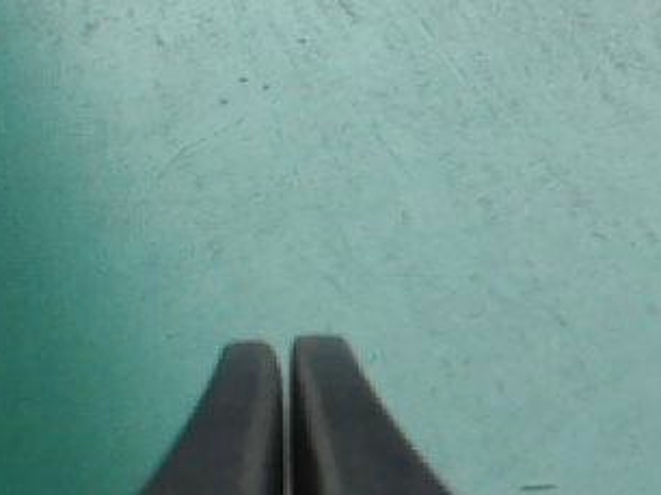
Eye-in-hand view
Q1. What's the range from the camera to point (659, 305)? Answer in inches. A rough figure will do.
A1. ~13in

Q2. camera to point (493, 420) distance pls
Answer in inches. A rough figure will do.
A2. ~12in

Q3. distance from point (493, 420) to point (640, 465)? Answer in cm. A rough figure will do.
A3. ~4cm

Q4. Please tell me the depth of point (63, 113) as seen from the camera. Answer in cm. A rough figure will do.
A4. ~40cm

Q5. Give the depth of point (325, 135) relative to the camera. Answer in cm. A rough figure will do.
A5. ~38cm

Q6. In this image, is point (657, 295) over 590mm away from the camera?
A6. Nope

